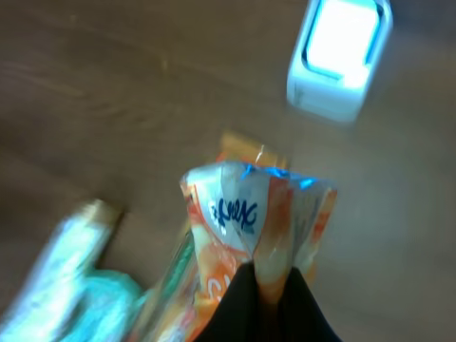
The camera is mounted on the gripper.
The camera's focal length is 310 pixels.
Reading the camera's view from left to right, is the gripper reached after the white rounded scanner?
no

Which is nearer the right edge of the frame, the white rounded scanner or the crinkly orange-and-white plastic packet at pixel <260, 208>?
the white rounded scanner

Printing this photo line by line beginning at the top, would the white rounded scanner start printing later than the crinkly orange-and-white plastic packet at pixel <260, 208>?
no

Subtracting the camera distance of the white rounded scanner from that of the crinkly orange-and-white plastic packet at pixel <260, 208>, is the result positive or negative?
negative

